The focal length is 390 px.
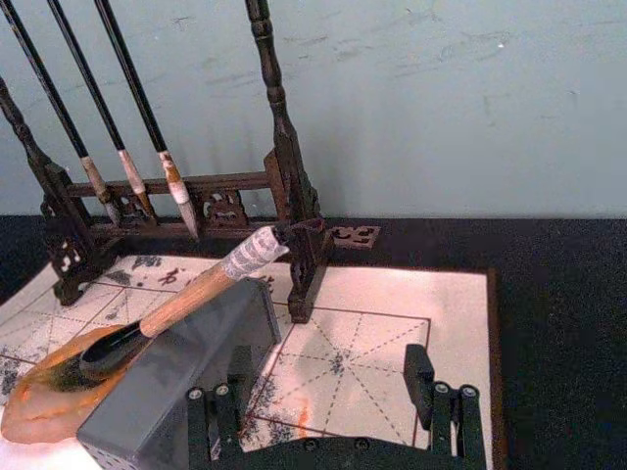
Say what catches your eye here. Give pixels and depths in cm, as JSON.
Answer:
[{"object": "brush", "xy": [187, 299], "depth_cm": 19.9}, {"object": "inkstone", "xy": [39, 412], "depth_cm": 26.0}]

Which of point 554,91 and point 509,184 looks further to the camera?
point 509,184

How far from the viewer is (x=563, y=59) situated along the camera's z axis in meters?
0.287

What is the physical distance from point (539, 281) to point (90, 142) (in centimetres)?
52.5

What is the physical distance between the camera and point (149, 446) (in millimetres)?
177

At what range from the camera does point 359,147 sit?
14.99 inches

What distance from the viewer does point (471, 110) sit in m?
0.328

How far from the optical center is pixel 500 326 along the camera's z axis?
0.871 ft

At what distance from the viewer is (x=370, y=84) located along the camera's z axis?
1.125 feet

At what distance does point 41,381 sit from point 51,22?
37.3 cm

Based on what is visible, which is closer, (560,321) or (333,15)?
(560,321)

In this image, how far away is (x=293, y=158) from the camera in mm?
277

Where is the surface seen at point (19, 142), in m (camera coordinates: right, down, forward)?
(-0.418, -0.133, 0.547)

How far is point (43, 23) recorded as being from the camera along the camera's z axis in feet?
1.369

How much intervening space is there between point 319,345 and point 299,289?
0.045 meters

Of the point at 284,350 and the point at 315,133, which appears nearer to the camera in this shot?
the point at 284,350

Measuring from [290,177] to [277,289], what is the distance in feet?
0.364

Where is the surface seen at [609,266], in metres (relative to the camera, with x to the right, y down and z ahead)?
(0.226, 0.024, 0.289)
